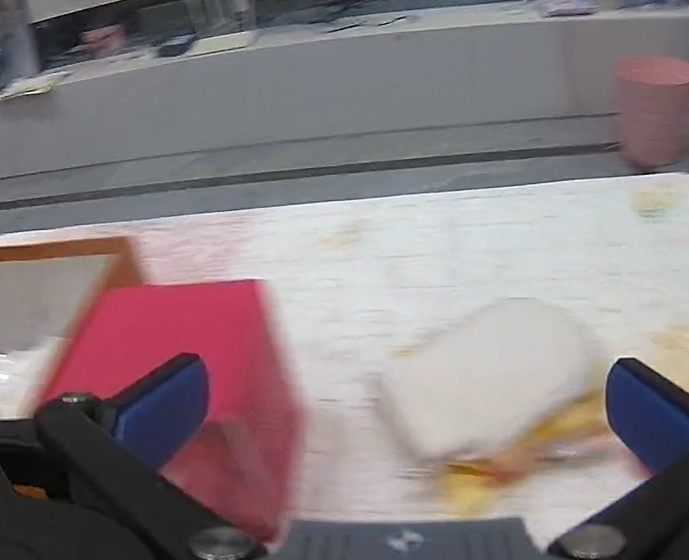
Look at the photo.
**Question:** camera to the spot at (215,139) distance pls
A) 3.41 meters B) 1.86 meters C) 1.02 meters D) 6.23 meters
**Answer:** B)

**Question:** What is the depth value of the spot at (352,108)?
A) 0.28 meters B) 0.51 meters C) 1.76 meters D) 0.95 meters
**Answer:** C)

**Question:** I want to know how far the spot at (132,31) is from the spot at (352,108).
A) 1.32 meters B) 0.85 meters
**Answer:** B)

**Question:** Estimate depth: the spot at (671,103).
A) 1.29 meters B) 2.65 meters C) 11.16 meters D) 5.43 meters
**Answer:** A)

